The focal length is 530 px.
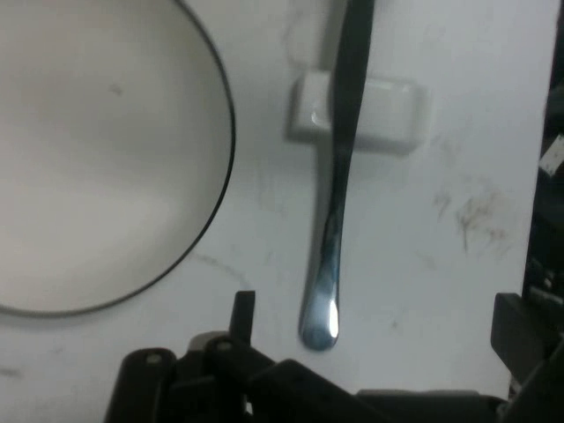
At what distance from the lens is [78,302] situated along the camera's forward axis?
10.83 inches

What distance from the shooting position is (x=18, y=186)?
28.1 centimetres

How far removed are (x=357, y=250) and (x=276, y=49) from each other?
0.120m

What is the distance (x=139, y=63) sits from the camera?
0.940 feet

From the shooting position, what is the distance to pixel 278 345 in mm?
294

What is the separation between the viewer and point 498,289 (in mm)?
305

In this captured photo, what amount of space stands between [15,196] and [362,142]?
0.186 metres

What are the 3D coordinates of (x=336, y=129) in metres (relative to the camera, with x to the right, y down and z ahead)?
(0.029, -0.044, 0.284)

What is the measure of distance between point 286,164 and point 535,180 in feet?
0.470

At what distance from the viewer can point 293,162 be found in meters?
0.296

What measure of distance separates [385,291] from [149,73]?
0.577ft

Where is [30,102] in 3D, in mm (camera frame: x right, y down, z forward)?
(-132, -57, 282)

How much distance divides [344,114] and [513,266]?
0.131 metres

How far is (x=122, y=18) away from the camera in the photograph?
285mm

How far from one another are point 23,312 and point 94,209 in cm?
6.2

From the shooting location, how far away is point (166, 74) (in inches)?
11.31

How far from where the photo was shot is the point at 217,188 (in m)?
0.280

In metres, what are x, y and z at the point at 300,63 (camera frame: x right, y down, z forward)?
(0.010, -0.082, 0.296)

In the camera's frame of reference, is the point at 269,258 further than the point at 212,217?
Yes

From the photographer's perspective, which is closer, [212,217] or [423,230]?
[212,217]

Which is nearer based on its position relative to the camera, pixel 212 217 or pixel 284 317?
pixel 212 217
